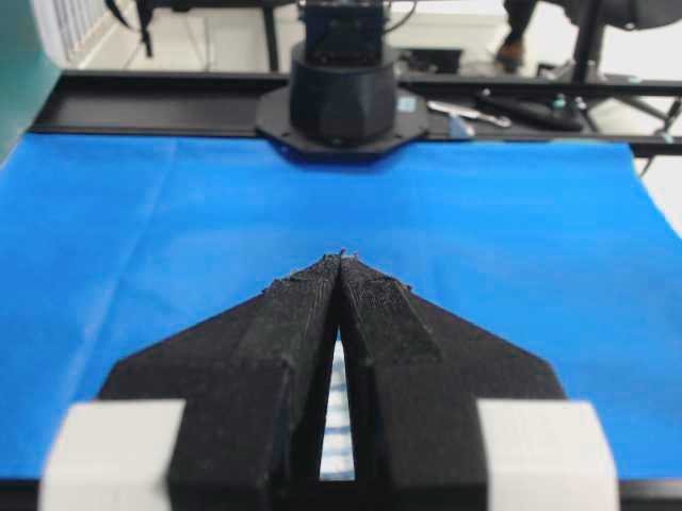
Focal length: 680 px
[request] whether the spot at <165, 142> is farther from the viewer than the spot at <247, 253>
[reply] Yes.
[request] Between the spot at <617, 374> and the spot at <188, 157>, how much farther out is the latter? I need it in millimeters.
[reply] It's 667 millimetres deeper.
[request] the depth at the spot at <345, 105>? I need it in millimeters.
[reply] It's 740 millimetres away.
[request] What's the depth of the spot at <203, 84> in this frame? I need it in millimeters.
[reply] Approximately 931 millimetres.
[request] Is the spot at <631, 303> more distant from the camera than 780 millimetres?
[reply] No.
[request] I'd like to know the distance between the spot at <617, 374> and the spot at <203, 84>. I need it in millimeters.
[reply] My estimate is 899 millimetres.
